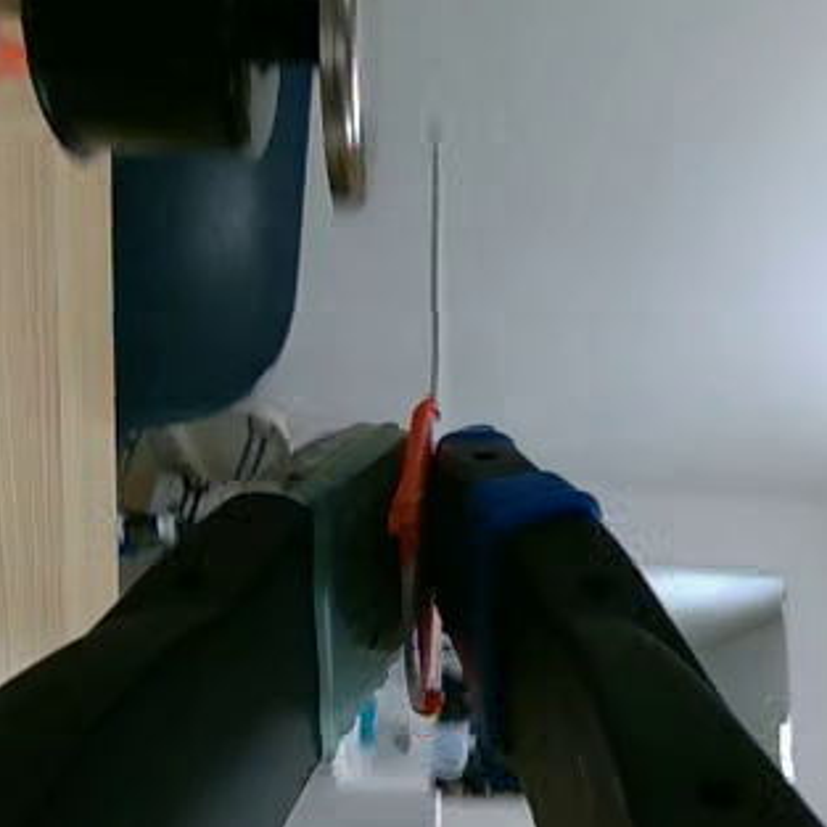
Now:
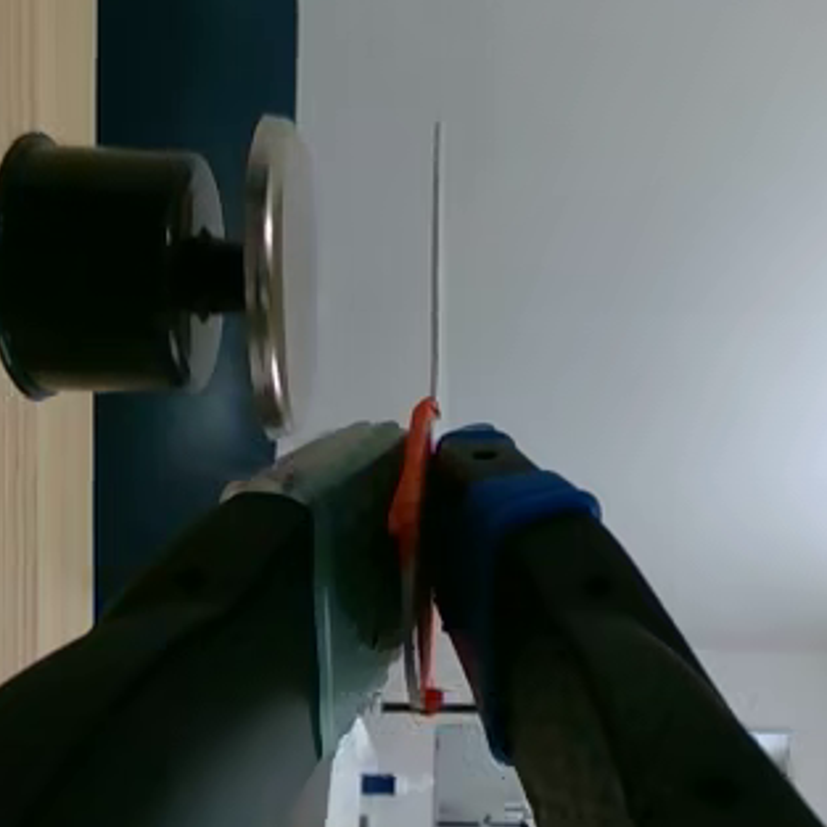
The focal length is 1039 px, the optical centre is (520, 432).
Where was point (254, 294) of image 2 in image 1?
[330, 41]
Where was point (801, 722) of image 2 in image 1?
[799, 572]
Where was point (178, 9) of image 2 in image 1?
out of view
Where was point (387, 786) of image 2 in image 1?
hidden
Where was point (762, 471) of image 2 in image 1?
[780, 320]
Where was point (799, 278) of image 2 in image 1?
out of view
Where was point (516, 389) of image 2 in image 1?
[534, 227]
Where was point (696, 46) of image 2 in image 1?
out of view
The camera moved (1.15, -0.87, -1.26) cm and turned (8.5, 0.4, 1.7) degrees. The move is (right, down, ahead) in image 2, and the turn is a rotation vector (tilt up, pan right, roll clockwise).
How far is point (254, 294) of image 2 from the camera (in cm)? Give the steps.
Same point in image 1: (330, 41)
Lens distortion: small
With the camera's turn undone = (330, 41) rotated by (-8.5, -0.4, -1.7) degrees = (322, 214)
Shift in y = 214 - 294 = -80 px
Pixels from centre = 214 - 432 = -218 px
Depth = (focal length × move down - pixels from centre × move ahead) / shift = (1039 × (-0.87) - (-218) × (-1.26)) / (-80) = (-903.93 - 274.68) / (-80) = -1178.61 / (-80) = 14.7 cm
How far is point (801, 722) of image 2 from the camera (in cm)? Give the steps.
Same point in image 1: (799, 572)
Lens distortion: small
With the camera's turn undone = (799, 572) rotated by (-8.5, -0.4, -1.7) degrees = (806, 724)
Shift in x = 806 - 801 = 5 px, too small to triangulate
Depth ≈ 256.4 cm
